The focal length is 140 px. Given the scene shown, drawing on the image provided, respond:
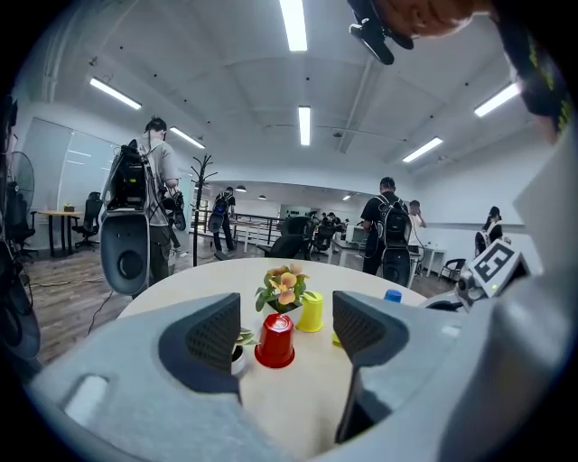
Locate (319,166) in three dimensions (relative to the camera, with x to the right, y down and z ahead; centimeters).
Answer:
(96.5, -189.7, 399.4)

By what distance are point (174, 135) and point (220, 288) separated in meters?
4.776

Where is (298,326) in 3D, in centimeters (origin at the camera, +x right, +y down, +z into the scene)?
(2.4, 22.9, 27.4)

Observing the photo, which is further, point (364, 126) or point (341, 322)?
point (364, 126)

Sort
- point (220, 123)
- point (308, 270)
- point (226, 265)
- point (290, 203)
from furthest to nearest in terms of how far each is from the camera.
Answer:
point (290, 203), point (220, 123), point (308, 270), point (226, 265)

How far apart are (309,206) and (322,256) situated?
1.839m

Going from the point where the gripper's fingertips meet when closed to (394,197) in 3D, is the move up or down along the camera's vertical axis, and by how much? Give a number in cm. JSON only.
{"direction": "up", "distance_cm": 38.5}

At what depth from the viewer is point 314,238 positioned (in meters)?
3.804

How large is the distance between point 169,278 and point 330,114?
387.3 centimetres

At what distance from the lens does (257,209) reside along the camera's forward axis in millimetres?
5003

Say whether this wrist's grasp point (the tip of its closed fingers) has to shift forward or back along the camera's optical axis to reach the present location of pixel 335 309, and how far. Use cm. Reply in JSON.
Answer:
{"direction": "back", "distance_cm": 2.6}

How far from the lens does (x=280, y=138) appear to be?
150.06 inches

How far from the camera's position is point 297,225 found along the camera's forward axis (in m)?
0.954

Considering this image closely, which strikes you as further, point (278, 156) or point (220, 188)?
point (220, 188)

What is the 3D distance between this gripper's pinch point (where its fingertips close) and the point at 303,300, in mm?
205

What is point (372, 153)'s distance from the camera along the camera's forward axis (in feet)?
11.781

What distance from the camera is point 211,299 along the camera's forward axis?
0.071 m

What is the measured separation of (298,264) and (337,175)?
4296 mm

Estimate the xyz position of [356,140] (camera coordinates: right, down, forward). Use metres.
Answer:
(1.909, -2.446, 3.223)

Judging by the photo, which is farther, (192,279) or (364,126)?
(364,126)

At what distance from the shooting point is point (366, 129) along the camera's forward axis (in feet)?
8.937

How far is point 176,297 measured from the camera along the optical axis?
290mm

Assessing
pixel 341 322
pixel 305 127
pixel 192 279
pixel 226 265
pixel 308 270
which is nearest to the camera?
pixel 341 322

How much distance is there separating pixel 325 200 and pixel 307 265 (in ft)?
13.803

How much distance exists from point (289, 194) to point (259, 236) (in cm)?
181.9

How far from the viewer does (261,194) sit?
4.889m

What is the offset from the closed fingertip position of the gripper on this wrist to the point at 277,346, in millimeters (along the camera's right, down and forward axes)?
(-25, 135, 63)
